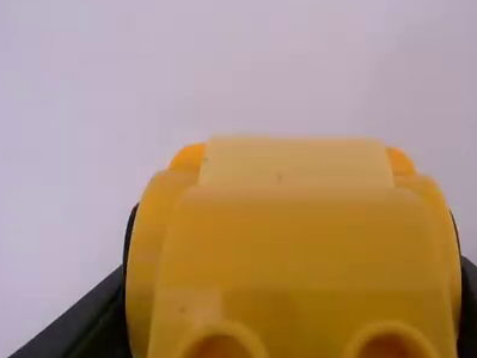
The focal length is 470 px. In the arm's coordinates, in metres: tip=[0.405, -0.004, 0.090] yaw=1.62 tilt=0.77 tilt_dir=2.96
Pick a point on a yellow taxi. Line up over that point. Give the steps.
Yellow taxi: at (297, 264)
Going straight down, the gripper lands at: (294, 286)
Error right in the picture ≈ -0.006 m
Error up in the picture ≈ 0.005 m
Picture right, in the arm's axes = (cos(yaw), sin(yaw)) = (cos(1.62), sin(1.62)) = (-0.049, 0.999)
Picture up, in the arm's axes = (-sin(yaw), cos(yaw)) = (-0.999, -0.049)
Move = error right × picture right + error up × picture up = -0.006 × (-0.049, 0.999) + 0.005 × (-0.999, -0.049) = (-0.005, -0.006) m
Target = tip + move = (0.405, -0.004) + (-0.005, -0.006) = (0.400, -0.010) m
Length of the move = √((-0.005)² + (-0.006)²) = 0.008 m
Already lined up (within 0.02 m)? 0.008 < 0.02, so yes
